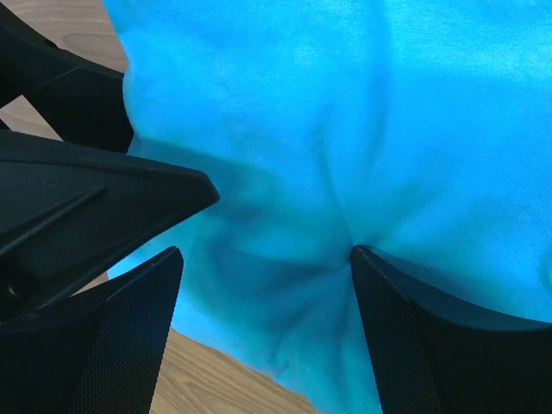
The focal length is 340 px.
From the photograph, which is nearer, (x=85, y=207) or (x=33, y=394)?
(x=33, y=394)

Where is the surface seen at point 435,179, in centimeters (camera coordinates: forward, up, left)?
(11.8, 1.0, -5.5)

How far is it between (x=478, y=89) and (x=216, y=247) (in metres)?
0.122

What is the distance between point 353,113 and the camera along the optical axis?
0.408ft

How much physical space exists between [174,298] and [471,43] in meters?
0.139

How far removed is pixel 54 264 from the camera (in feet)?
0.365

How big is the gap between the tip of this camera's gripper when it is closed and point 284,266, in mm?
11

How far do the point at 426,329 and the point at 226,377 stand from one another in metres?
0.172

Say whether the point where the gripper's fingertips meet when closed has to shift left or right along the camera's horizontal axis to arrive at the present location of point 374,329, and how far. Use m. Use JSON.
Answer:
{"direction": "right", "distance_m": 0.039}

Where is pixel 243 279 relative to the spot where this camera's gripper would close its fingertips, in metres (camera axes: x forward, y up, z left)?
(0.009, -0.013, 0.010)

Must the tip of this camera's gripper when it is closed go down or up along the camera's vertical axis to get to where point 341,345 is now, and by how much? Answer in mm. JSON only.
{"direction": "down", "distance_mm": 40}

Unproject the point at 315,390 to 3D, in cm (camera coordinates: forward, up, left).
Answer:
(15.4, -8.3, -1.7)

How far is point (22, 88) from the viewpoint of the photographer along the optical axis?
16.1 centimetres

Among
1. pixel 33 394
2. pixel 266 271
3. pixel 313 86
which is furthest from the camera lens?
pixel 266 271

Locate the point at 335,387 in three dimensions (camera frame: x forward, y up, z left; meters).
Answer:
(0.150, -0.080, -0.026)

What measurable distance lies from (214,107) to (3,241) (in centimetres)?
8.9

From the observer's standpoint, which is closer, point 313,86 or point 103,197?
point 103,197

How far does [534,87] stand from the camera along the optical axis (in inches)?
4.01

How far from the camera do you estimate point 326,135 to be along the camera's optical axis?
0.130 metres

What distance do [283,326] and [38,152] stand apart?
118 mm

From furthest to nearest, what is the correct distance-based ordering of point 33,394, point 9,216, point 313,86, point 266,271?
point 266,271, point 313,86, point 9,216, point 33,394

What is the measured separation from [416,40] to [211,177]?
0.318 feet

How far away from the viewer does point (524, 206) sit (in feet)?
0.352

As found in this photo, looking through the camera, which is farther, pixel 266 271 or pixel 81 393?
pixel 266 271

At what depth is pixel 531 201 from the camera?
107 mm

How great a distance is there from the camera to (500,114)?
10.6cm

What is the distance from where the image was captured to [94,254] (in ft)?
0.373
